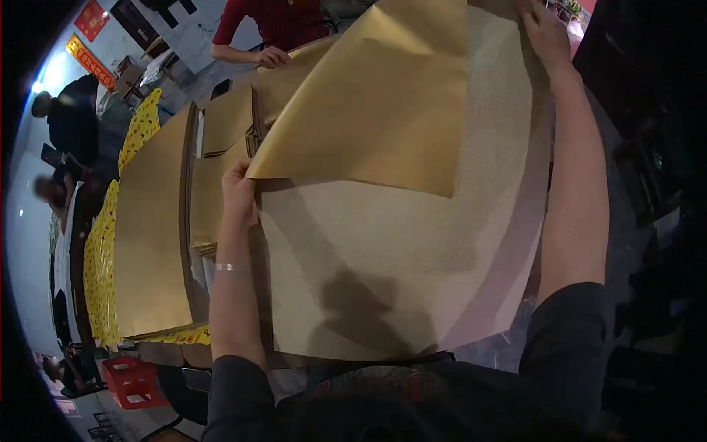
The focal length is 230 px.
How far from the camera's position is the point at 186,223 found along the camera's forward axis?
0.419 meters

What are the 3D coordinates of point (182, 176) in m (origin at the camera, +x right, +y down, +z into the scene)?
(-0.428, -0.113, 0.441)

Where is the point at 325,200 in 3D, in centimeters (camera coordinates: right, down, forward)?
(-4.2, -3.2, 34.4)

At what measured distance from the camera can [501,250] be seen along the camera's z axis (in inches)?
11.22

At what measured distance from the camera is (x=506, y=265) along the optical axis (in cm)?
29.6

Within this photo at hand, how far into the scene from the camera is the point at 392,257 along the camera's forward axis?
323mm

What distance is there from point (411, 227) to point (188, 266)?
44.1 centimetres

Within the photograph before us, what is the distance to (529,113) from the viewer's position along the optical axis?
0.696 ft

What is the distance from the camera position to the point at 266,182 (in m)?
0.356

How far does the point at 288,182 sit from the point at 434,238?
0.238m

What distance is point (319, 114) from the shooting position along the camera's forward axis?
0.872 ft

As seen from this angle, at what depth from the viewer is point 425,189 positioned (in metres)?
0.276

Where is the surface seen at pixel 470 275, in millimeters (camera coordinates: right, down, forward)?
(176, 81, 301)

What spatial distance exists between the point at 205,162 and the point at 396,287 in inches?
21.89

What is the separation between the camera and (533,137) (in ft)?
0.739
